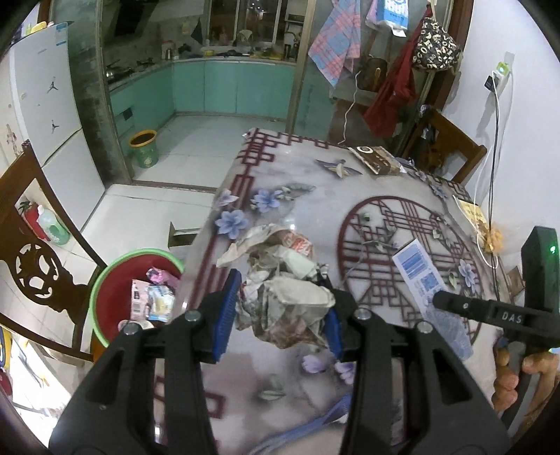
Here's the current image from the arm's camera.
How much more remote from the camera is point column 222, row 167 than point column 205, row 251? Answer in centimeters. Approx. 134.6 cm
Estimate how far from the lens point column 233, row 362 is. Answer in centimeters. Approx. 23.6 cm
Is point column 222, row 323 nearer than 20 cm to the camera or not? Yes
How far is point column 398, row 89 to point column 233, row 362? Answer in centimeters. Approx. 108.4 cm
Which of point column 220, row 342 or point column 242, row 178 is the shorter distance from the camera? Point column 220, row 342
